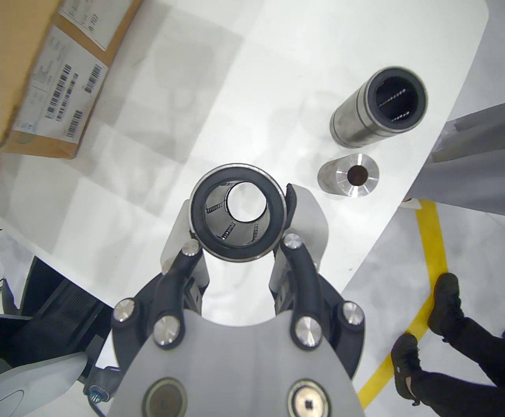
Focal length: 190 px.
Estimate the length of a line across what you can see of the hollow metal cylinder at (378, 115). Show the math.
Physical span ≈ 4.6 cm
Edge pixels: (367, 80), (386, 137)
Span in pixels = √((386 - 367)² + (137 - 80)²) = 60 px
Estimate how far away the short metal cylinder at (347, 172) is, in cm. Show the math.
Physical span ≈ 3.7 cm
Edge pixels: (343, 156), (353, 197)
Span in pixels = √((353 - 343)² + (197 - 156)²) = 42 px
Distance = focal length × physical span / span in pixels = 190 × 3.7 / 42 = 16.7 cm
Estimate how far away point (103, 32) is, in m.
0.187
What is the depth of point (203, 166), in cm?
22.2
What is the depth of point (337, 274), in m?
0.217
